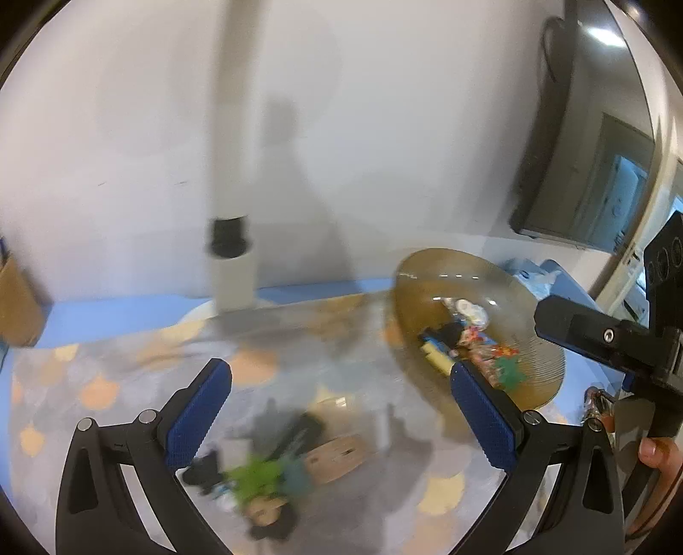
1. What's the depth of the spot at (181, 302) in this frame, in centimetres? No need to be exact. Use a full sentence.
Looking through the camera, the spot at (181, 302) is about 29 centimetres away.
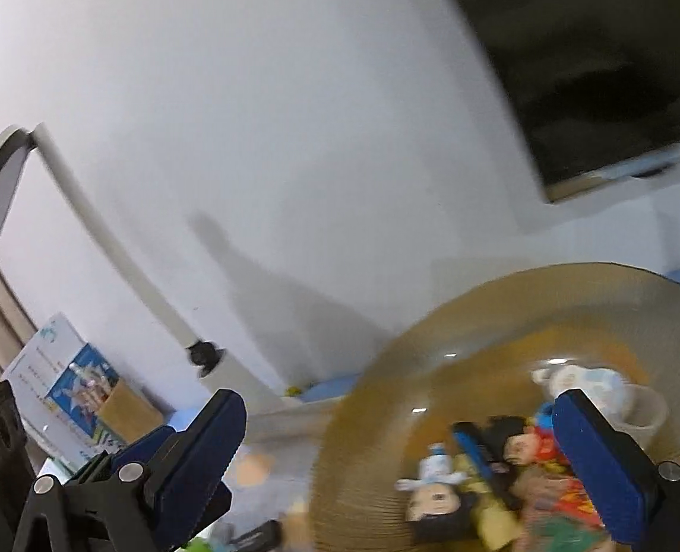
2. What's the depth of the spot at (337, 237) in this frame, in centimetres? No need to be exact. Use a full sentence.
Looking through the camera, the spot at (337, 237) is about 31 centimetres away.
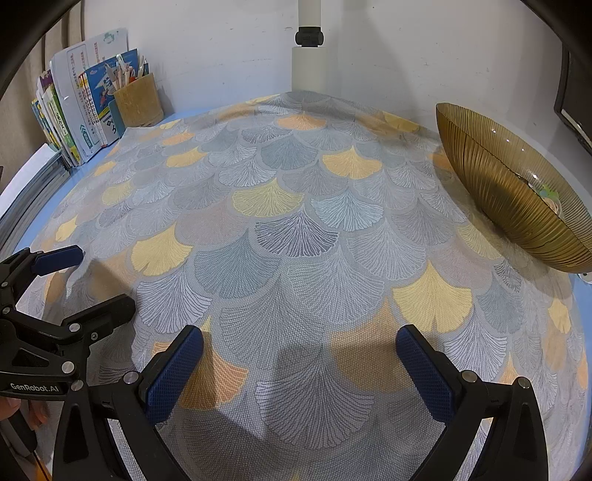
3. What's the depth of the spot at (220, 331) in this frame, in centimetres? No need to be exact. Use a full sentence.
Looking through the camera, the spot at (220, 331) is about 11 centimetres away.
